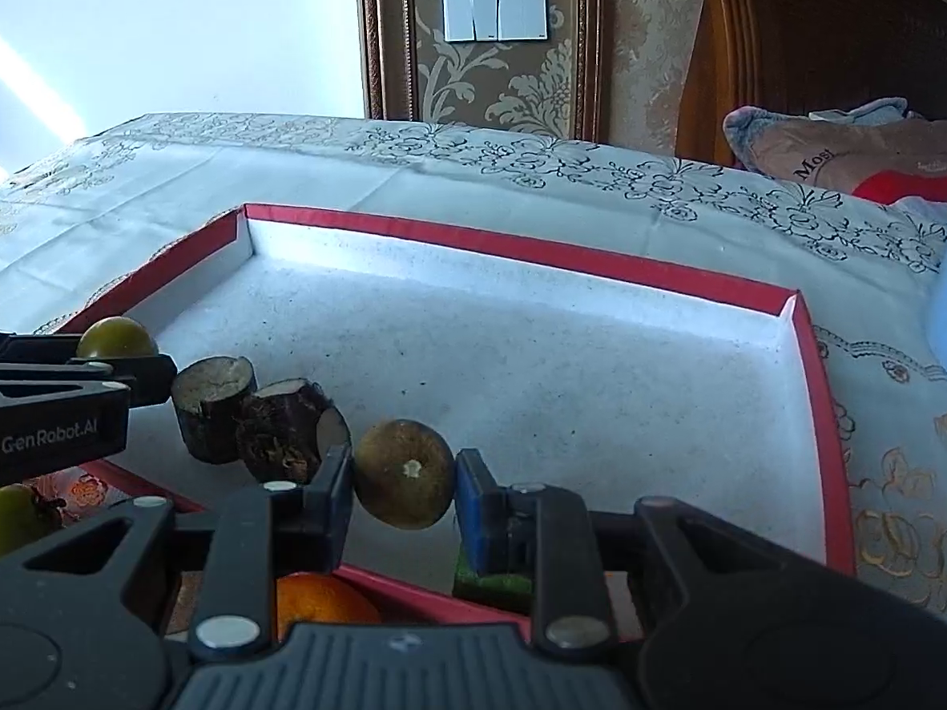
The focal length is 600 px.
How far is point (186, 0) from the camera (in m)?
0.779
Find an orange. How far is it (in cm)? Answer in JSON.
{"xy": [307, 598], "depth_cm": 14.1}
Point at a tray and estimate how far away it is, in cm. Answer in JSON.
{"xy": [610, 377], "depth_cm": 25.1}
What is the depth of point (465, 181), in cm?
45.2
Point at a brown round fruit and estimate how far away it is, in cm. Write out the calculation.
Pixel: (404, 467)
Edge pixels: (404, 420), (404, 529)
Size in pixels = 529 - 420 = 109 px
Actual size ≈ 2.5 cm
Distance = focal length · actual size / size in pixels = 600 · 2.5 / 109 = 13.8 cm
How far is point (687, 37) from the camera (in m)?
0.998
